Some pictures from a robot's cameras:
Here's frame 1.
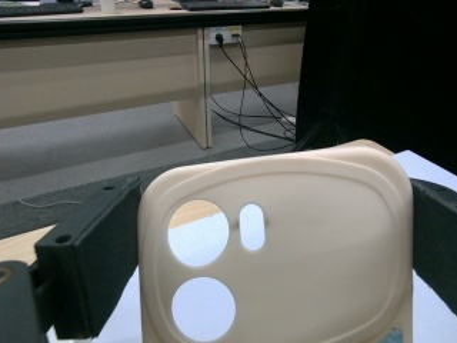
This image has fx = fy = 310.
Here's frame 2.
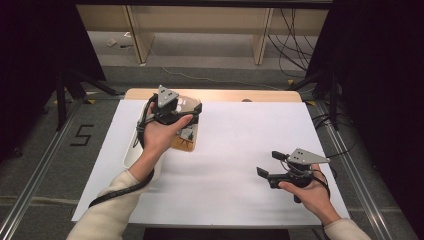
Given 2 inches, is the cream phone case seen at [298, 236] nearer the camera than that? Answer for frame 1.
No.
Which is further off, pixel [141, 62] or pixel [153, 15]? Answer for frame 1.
Pixel [141, 62].
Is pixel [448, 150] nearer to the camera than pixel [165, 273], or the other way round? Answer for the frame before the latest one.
Pixel [165, 273].
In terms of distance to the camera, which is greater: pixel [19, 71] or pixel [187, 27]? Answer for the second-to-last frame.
Pixel [19, 71].
